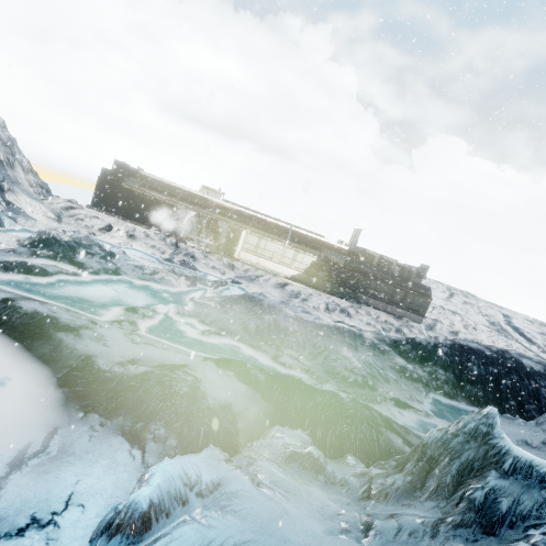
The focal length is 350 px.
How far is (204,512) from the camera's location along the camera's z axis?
5.15m

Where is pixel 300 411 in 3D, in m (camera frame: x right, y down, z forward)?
(0.74, 3.77, 9.44)

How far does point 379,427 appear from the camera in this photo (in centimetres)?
984

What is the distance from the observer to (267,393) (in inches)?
389

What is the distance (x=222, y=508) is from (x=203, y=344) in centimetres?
862

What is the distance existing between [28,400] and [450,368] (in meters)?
19.8

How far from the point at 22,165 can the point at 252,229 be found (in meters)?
18.8

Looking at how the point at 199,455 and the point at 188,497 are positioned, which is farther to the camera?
the point at 199,455

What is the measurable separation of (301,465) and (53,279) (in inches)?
497

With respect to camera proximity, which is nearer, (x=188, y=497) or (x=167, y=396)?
(x=188, y=497)

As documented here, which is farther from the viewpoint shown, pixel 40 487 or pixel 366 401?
pixel 366 401

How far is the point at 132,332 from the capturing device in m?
11.6

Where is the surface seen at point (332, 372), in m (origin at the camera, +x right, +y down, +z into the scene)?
(2.37, 4.05, 14.09)

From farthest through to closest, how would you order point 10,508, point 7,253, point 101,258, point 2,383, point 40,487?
point 101,258 → point 7,253 → point 2,383 → point 40,487 → point 10,508

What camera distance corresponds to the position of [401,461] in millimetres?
6063

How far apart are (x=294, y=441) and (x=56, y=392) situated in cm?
544

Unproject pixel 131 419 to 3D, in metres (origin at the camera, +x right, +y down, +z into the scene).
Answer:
(-2.98, 3.08, 7.19)

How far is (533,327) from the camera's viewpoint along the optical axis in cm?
5294

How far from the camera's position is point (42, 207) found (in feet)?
80.9

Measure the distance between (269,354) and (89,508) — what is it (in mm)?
9685

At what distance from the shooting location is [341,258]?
3313 centimetres

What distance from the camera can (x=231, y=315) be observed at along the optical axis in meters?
16.6

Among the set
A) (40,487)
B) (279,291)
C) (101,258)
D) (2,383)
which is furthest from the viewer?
(279,291)
